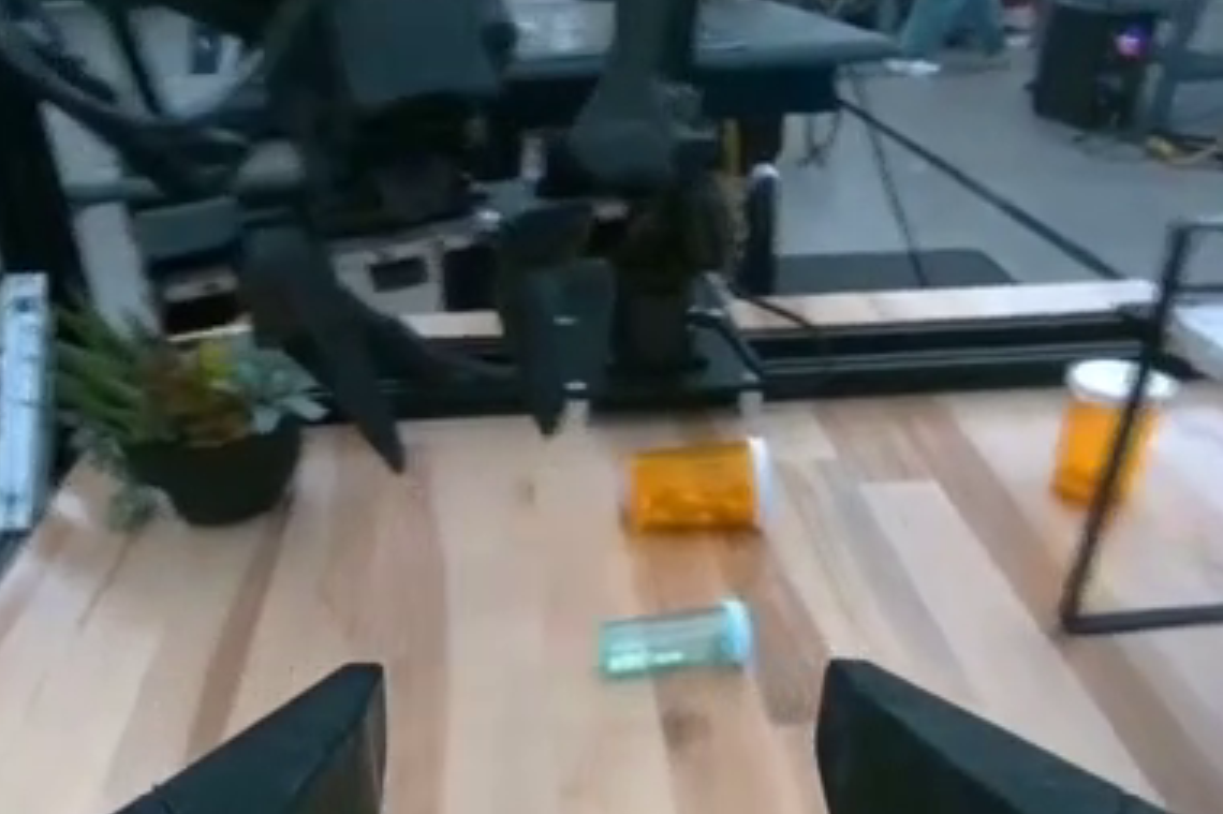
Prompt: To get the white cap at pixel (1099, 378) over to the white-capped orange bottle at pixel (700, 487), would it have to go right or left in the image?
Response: left

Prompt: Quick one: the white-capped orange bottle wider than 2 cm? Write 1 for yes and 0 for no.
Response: 1

